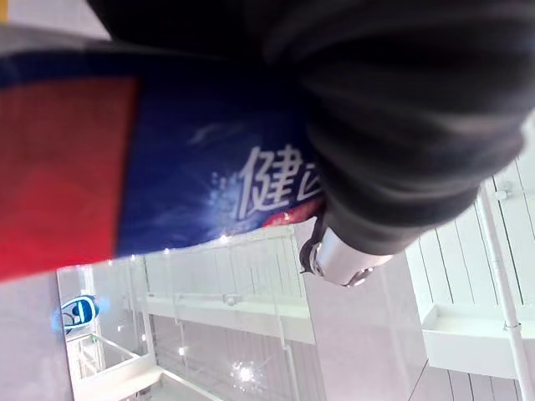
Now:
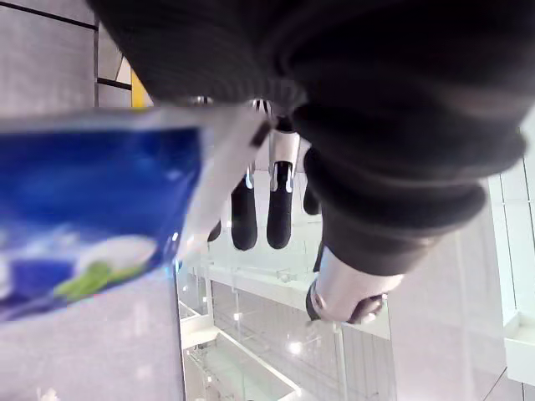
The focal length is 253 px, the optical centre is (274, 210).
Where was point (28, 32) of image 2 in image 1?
out of view
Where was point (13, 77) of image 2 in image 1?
out of view
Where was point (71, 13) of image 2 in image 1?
out of view
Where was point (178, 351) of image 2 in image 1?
out of view
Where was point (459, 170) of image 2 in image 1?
moved
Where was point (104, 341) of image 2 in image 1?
out of view
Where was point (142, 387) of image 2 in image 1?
out of view
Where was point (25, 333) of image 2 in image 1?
out of view
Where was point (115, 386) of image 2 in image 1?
out of view
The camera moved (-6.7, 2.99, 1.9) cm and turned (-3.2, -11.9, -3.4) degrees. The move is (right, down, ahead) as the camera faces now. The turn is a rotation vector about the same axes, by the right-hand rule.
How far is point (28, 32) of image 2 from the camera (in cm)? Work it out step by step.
In image 1: out of view, so can't triangulate
Estimated depth ≈ 30.0 cm
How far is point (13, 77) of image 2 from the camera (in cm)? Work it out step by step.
In image 1: out of view, so can't triangulate
Estimated depth ≈ 29.1 cm
